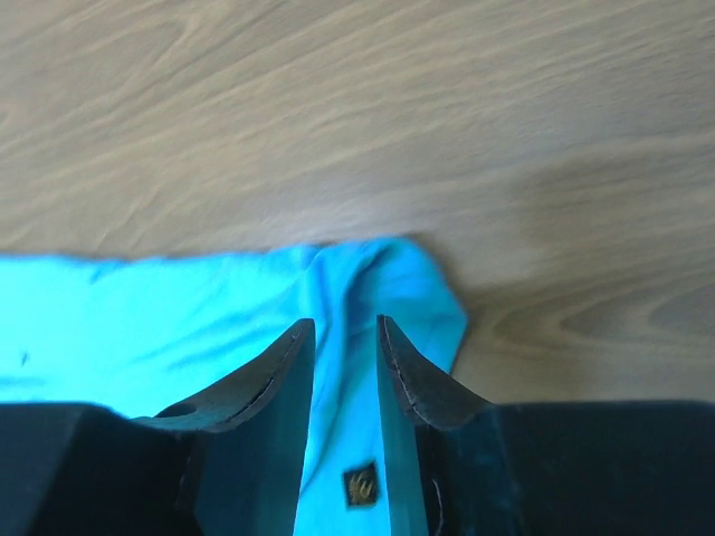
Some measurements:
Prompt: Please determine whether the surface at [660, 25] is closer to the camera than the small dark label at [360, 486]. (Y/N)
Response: Y

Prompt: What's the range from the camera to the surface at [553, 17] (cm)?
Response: 14.9 cm

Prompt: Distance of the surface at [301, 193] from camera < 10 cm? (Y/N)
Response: N

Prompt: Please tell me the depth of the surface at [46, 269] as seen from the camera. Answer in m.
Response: 0.266 m

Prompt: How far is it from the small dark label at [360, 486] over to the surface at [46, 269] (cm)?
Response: 22.6 cm

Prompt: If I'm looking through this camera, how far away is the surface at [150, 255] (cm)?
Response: 23.6 cm

